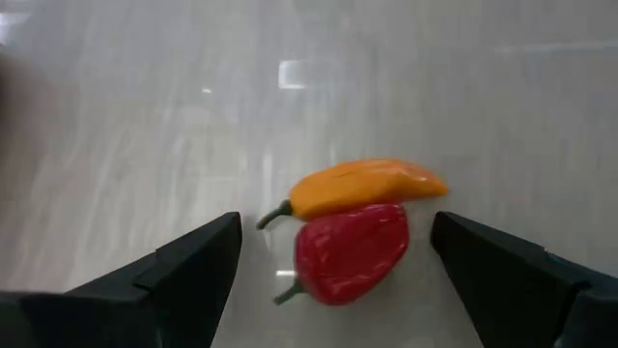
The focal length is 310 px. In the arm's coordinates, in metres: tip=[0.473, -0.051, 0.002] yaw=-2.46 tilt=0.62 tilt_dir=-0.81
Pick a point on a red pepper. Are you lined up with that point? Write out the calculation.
Red pepper: at (350, 253)
Where the gripper would land, going straight down: (340, 231)
Error right in the image ~ 0.002 m
Error up in the image ~ -0.009 m
Image right, in the arm's axes = (cos(yaw), sin(yaw)) = (cos(-2.46), sin(-2.46)) = (-0.777, -0.630)
Image up, in the arm's axes = (-sin(yaw), cos(yaw)) = (0.630, -0.777)
Move = error right * image right + error up * image up = 0.002 * (-0.777, -0.630) + (-0.009) * (0.630, -0.777) = (-0.007, 0.006) m
Target = tip + move = (0.473, -0.051) + (-0.007, 0.006) = (0.466, -0.045) m
Distance to move = sqrt((-0.007)**2 + 0.006**2) = 0.009 m
Lined up (within 0.02 m)? 0.009 < 0.02, so yes
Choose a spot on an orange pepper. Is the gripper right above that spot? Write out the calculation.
Orange pepper: at (362, 186)
Where the gripper would land, going straight down: (340, 231)
Error right in the image ~ 0.007 m
Error up in the image ~ 0.011 m
Image right, in the arm's axes = (cos(yaw), sin(yaw)) = (cos(-2.46), sin(-2.46)) = (-0.777, -0.630)
Image up, in the arm's axes = (-sin(yaw), cos(yaw)) = (0.630, -0.777)
Move = error right * image right + error up * image up = 0.007 * (-0.777, -0.630) + 0.011 * (0.630, -0.777) = (0.001, -0.013) m
Target = tip + move = (0.473, -0.051) + (0.001, -0.013) = (0.474, -0.064) m
Distance to move = sqrt(0.001**2 + (-0.013)**2) = 0.013 m
Lined up (within 0.02 m)? 0.013 < 0.02, so yes
